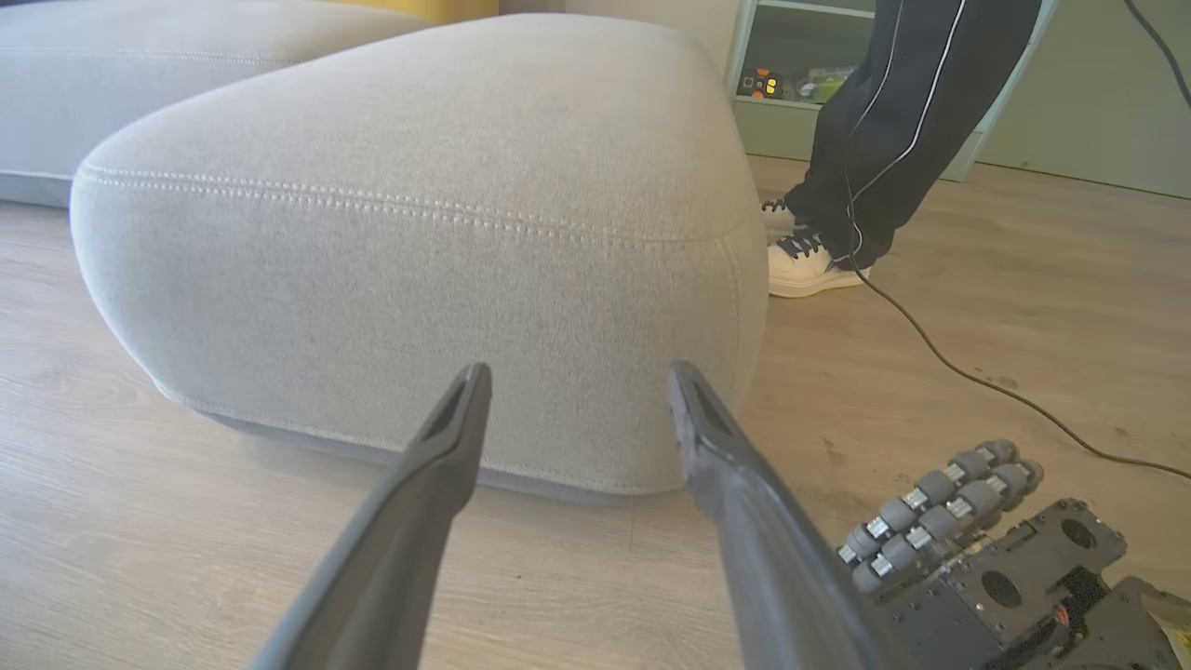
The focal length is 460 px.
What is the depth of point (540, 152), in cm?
31.7
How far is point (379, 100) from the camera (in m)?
0.367
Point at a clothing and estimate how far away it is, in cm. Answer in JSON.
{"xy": [903, 113], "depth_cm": 66.4}
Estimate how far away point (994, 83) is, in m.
0.581
